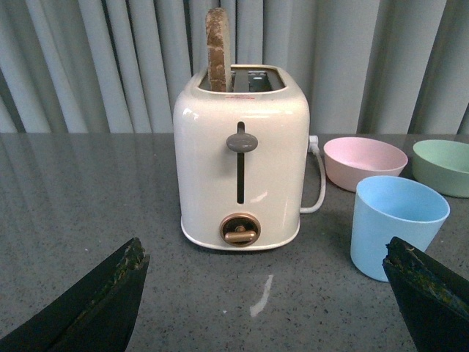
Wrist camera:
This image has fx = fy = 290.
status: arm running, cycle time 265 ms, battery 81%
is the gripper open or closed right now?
open
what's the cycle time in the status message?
265 ms
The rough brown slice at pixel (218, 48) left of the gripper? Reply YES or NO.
YES
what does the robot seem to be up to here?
it seems to be making toast, with bread being put into or taken out of a toaster.
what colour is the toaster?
the toaster is white or cream.
